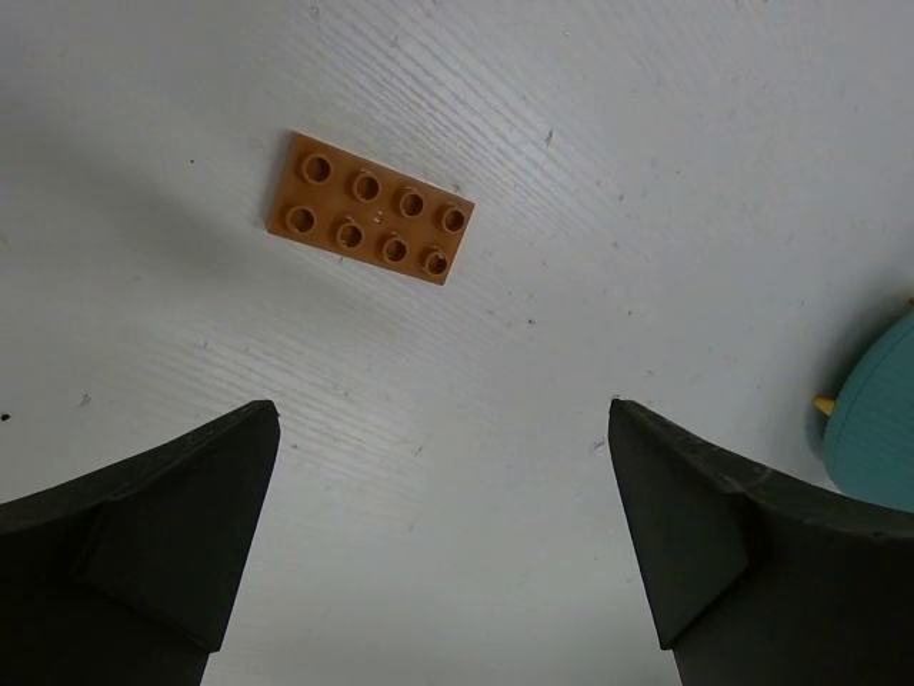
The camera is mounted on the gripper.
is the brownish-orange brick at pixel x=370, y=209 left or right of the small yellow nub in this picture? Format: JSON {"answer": "left"}
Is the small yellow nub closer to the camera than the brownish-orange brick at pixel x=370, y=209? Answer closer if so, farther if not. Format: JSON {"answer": "farther"}
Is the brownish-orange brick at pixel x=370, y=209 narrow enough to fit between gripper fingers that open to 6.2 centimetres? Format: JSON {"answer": true}
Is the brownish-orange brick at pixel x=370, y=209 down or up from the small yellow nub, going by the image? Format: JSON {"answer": "up"}
